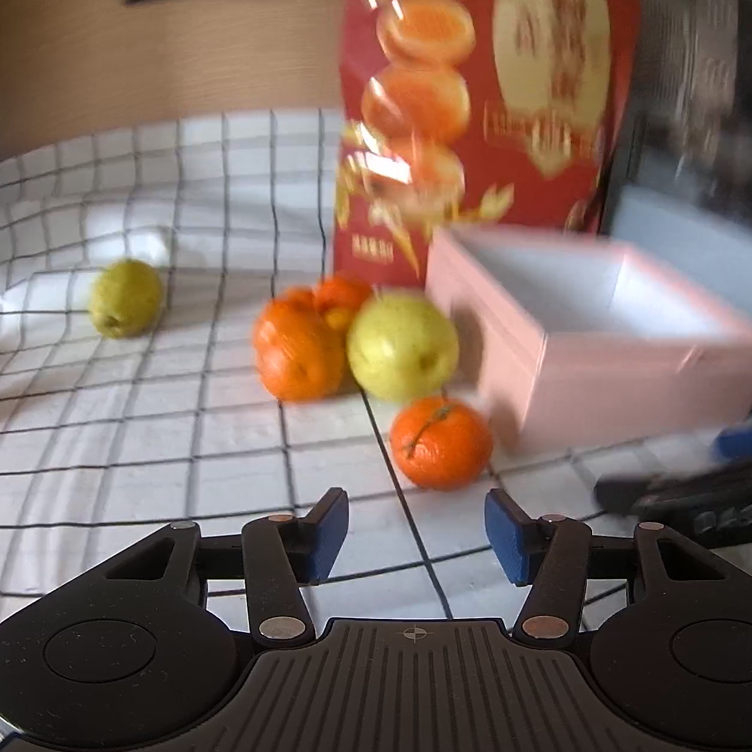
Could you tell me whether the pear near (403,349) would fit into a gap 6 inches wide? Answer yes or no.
Yes
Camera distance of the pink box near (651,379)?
Around 8 inches
